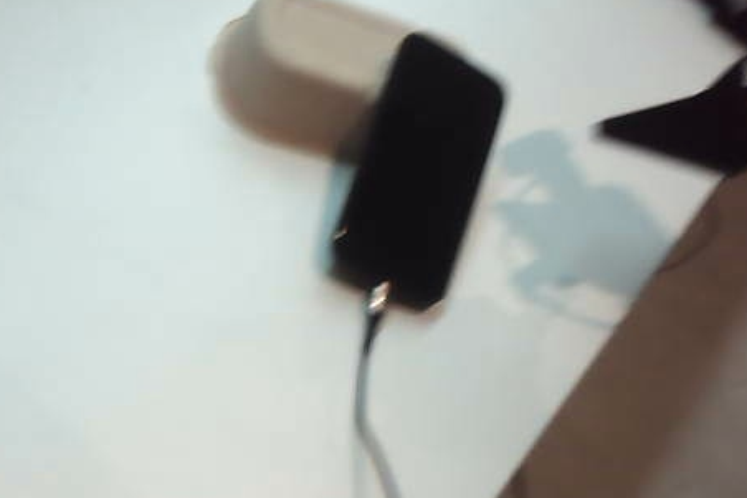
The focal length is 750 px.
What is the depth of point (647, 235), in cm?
58.6
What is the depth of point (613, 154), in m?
0.614
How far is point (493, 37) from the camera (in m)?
0.624
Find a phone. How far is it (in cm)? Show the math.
Pixel: (404, 219)
Edges: (384, 280), (457, 57)
Apparent size = √((457 − 384)² + (280 − 57)²) = 235 px
True size ≈ 15.4 cm
Depth = focal length × true size ÷ apparent size = 750 × 15.4 ÷ 235 = 49.1 cm
